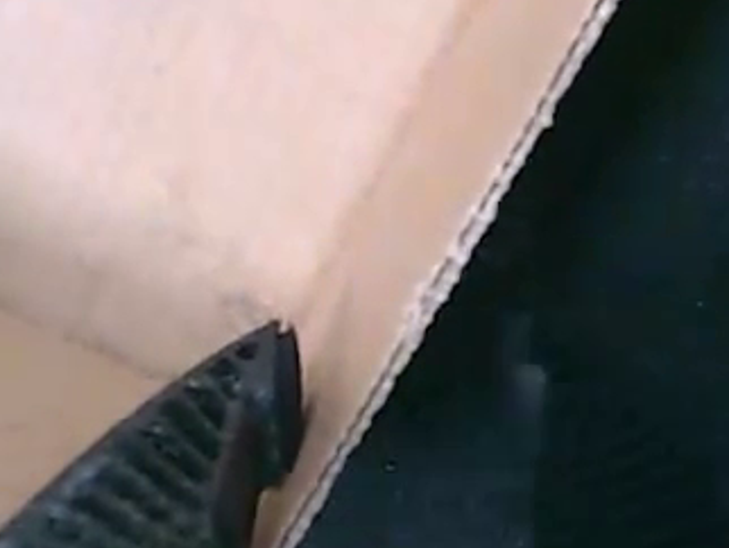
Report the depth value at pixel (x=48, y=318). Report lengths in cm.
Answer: Around 15.2 cm.
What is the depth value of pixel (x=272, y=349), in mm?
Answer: Looks like 129 mm.
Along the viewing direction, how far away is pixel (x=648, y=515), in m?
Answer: Looks like 0.099 m.
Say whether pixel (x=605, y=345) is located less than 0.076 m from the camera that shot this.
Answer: no
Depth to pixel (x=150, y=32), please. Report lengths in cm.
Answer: Depth: 13.9 cm.
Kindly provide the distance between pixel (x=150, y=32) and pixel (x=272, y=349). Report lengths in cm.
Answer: I get 4.7 cm.
